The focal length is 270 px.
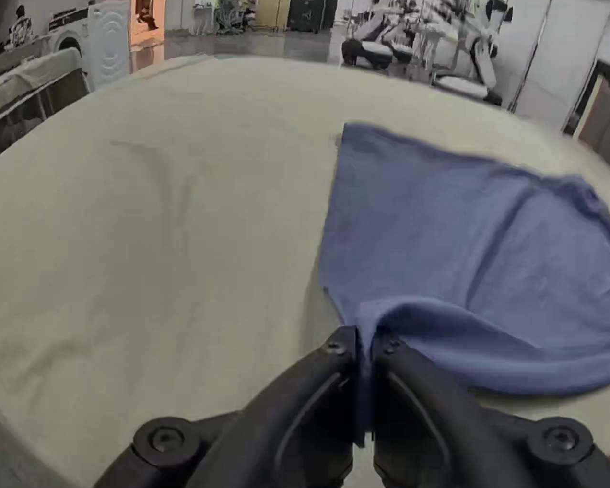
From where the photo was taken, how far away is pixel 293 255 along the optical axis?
0.245 metres

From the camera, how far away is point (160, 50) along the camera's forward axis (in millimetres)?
3681

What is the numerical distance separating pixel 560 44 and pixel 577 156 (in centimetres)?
250.3

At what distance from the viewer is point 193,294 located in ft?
0.686

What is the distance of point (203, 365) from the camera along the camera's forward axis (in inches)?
6.77

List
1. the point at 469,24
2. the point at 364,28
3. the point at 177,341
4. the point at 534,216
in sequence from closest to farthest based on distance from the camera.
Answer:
the point at 177,341
the point at 534,216
the point at 469,24
the point at 364,28

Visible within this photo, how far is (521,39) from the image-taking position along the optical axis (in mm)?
1996

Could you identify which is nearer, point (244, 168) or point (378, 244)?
point (378, 244)

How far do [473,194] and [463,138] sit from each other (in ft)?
0.888

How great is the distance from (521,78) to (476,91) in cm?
128.9

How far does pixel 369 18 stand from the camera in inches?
105.79

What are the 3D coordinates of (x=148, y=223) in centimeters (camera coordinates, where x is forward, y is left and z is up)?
(25.5, 16.2, 1.7)

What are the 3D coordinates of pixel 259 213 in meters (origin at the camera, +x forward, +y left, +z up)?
(0.279, 0.047, 0.031)

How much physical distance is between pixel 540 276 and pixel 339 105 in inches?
19.89

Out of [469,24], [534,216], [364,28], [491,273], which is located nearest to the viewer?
[491,273]

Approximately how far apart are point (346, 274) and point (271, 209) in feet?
0.351

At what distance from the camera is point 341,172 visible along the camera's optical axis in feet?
1.114

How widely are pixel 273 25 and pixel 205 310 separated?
8.230 meters

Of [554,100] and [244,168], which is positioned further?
[554,100]

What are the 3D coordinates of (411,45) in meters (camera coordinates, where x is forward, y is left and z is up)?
(3.622, -1.732, 3.471)

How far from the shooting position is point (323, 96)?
58.0cm

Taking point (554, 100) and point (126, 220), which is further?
point (554, 100)

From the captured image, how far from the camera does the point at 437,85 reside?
205.5 cm
